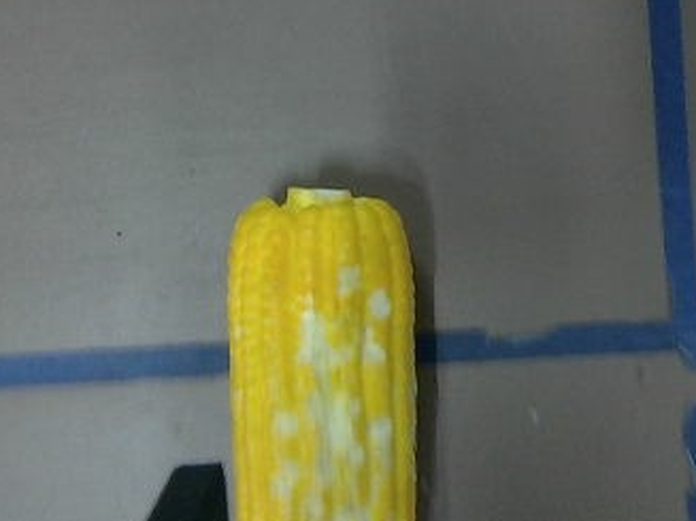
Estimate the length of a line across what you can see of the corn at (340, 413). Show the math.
Physical size ≈ 4.8 cm
Edge pixels: (233, 416), (414, 412)
Apparent size = sqrt((414 - 233)^2 + (416 - 412)^2) = 181 px
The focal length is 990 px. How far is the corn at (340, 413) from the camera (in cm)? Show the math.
Distance = focal length * physical size / apparent size = 990 * 4.8 / 181 = 26.3 cm
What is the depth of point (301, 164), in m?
0.304
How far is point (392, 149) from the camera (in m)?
0.304
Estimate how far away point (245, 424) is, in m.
0.259
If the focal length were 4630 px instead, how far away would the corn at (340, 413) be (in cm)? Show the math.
Distance = focal length * physical size / apparent size = 4630 * 4.8 / 181 = 122.8 cm
